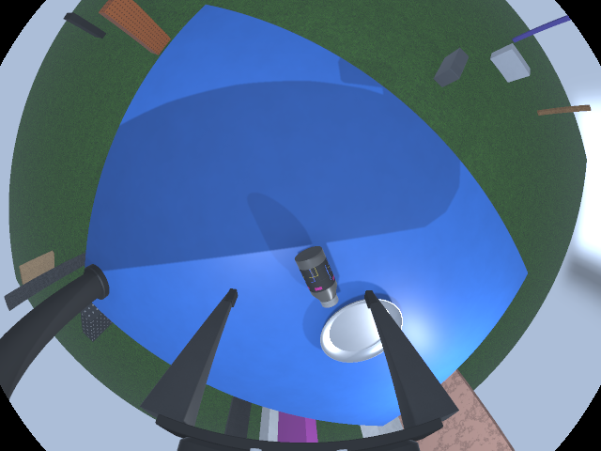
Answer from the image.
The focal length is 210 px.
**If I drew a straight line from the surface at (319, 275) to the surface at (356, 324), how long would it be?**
164 mm.

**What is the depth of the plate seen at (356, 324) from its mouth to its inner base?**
17 mm.

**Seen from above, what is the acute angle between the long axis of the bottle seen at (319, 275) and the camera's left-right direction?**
67 deg.

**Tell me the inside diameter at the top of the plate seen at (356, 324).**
168 mm.

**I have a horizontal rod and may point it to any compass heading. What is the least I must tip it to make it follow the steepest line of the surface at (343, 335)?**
0 deg.

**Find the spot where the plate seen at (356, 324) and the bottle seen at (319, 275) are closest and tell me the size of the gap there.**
26 mm.

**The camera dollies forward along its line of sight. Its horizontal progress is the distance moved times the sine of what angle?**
13 deg.

